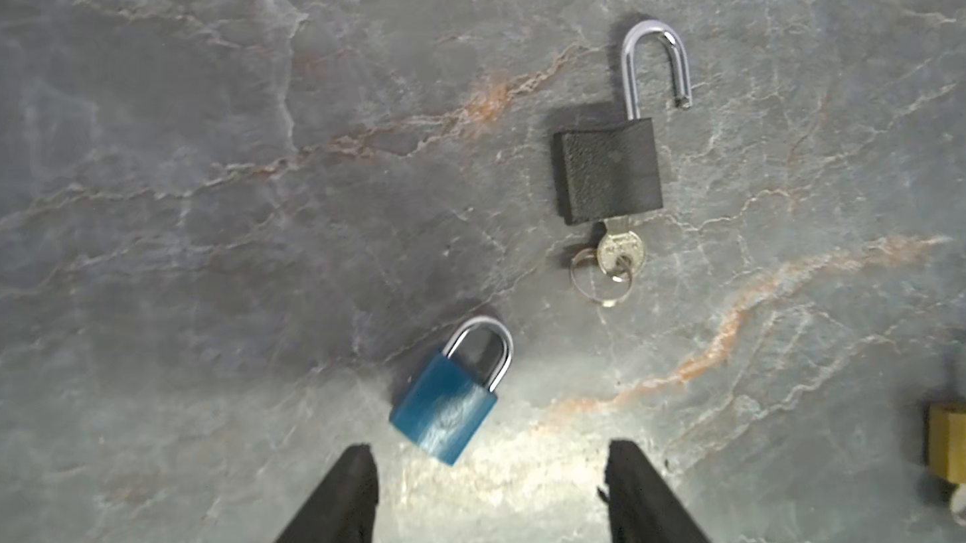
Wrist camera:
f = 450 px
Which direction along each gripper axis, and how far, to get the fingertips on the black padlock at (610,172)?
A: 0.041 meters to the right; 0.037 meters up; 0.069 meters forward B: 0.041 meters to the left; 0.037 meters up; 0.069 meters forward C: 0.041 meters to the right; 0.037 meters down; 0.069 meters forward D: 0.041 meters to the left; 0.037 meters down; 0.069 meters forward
A
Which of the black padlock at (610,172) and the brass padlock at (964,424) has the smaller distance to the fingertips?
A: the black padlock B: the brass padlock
A
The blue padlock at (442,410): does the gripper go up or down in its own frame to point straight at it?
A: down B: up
A
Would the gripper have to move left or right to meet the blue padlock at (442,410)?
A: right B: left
B
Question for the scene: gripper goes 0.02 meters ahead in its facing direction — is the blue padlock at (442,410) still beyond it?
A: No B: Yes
B
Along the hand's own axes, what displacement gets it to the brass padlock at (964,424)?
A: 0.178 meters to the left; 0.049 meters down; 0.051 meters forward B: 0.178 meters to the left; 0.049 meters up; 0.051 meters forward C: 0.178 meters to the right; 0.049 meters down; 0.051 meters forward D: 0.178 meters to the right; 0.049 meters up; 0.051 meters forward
C
